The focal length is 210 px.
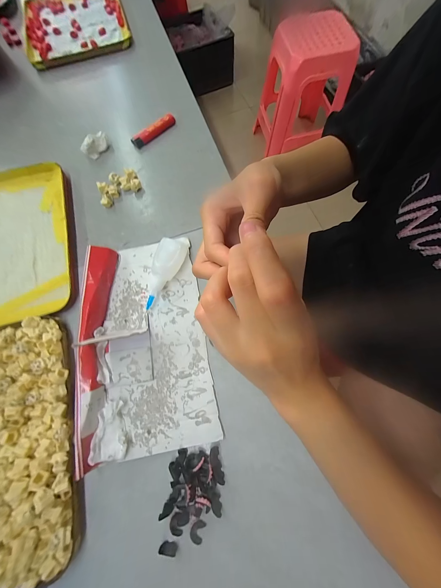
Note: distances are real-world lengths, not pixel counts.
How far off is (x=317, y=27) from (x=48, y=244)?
134.6 cm

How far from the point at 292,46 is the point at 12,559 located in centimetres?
146.6

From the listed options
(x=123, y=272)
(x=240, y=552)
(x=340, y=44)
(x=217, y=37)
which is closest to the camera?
(x=240, y=552)

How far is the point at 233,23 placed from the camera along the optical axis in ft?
4.21

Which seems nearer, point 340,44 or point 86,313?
point 86,313

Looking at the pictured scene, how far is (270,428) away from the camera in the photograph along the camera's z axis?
0.21 meters

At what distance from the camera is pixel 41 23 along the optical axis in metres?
0.43

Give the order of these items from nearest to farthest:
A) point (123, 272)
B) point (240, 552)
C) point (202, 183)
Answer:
point (240, 552), point (123, 272), point (202, 183)

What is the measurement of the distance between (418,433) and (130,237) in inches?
19.83

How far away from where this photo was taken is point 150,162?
325mm

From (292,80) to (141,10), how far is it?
62.7 cm

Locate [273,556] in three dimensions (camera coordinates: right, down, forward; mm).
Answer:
(49, 243, 193)

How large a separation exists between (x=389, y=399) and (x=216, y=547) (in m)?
0.33

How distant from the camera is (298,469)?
20.3cm

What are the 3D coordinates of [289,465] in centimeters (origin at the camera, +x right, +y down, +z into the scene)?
(6.8, 16.8, 20.5)

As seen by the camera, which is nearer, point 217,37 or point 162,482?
point 162,482

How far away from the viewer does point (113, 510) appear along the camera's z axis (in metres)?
0.20

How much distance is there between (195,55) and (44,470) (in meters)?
1.85

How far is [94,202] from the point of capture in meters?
0.31

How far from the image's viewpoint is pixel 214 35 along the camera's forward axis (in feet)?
4.18

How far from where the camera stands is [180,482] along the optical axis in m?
0.20

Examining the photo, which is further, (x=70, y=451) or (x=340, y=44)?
(x=340, y=44)

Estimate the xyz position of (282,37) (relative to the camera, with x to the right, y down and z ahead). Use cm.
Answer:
(26.1, -107.4, 87.5)
